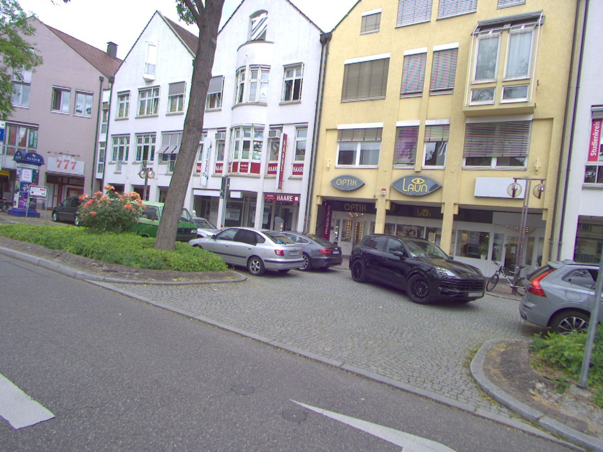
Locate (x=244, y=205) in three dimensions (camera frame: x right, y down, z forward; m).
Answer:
(-4.00, -1.43, 26.73)

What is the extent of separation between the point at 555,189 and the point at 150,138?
26431 millimetres

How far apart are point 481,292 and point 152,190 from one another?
24845mm

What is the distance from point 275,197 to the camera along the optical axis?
72.0 feet

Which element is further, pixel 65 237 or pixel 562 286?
pixel 65 237

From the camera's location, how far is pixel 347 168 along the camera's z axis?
63.7 feet

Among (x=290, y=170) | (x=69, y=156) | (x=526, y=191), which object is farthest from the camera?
(x=69, y=156)

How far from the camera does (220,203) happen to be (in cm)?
2419

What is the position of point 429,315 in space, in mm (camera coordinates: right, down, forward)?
(3035, 2042, 8648)

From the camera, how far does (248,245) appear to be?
1201cm

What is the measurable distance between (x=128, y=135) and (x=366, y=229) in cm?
2078

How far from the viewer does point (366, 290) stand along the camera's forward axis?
1119 centimetres

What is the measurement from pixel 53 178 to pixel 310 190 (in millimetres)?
29764

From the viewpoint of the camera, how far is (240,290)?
872 cm

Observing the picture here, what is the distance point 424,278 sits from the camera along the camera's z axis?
32.3 feet

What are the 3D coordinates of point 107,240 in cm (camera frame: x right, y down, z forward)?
(-494, 36, 975)

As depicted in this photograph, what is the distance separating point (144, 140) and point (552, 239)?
90.4 ft

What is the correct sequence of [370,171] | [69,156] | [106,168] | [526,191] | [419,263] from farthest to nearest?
[69,156] → [106,168] → [370,171] → [526,191] → [419,263]

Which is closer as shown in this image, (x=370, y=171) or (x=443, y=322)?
(x=443, y=322)

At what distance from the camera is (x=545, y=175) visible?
1447 cm

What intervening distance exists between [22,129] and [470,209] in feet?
123

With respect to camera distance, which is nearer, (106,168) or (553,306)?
(553,306)

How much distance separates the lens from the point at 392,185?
18.0m
